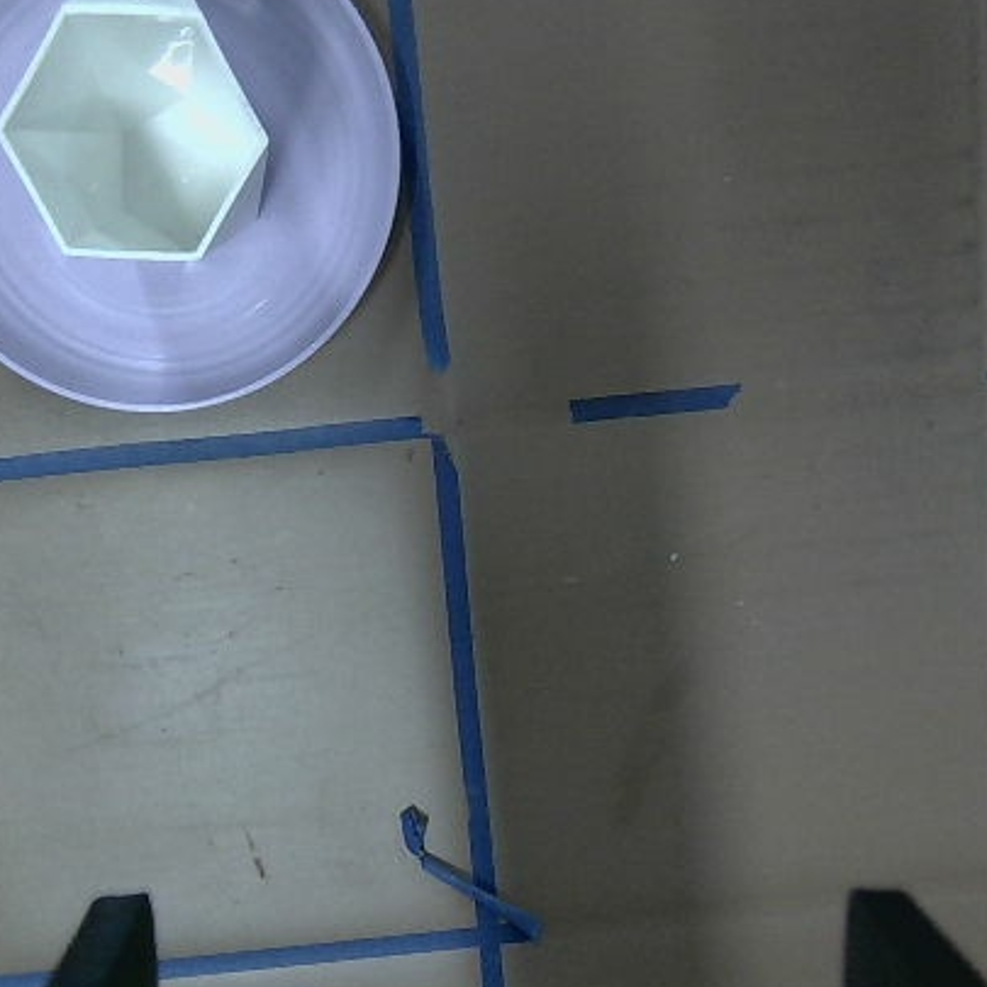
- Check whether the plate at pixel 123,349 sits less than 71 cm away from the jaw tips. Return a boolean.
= True
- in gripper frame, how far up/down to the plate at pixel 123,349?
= Up: 8.7 cm
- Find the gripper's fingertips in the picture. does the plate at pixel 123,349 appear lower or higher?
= Higher
